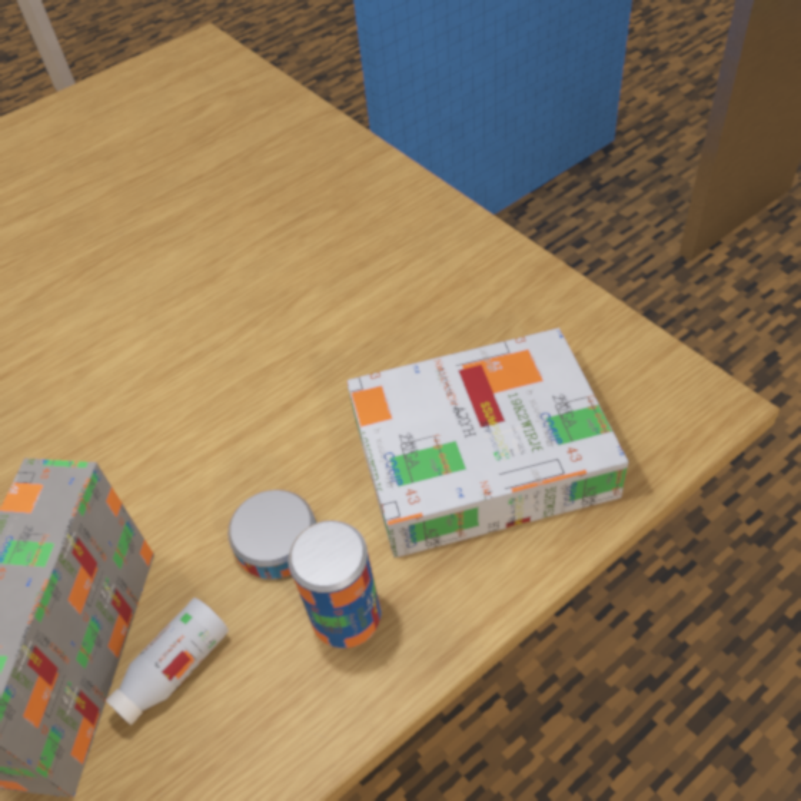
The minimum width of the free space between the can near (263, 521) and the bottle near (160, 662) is 5.5 cm.
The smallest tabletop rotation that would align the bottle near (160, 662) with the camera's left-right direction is 52 deg.
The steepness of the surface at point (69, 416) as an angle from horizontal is 0 deg.
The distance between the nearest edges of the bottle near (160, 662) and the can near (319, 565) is 7.3 cm.
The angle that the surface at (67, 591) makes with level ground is 90 deg.
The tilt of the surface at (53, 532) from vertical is 90 deg.
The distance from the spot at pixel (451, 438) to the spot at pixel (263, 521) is 19.9 cm.
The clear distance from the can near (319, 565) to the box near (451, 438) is 4.0 cm.
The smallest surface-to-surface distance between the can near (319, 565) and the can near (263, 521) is 3.3 cm.
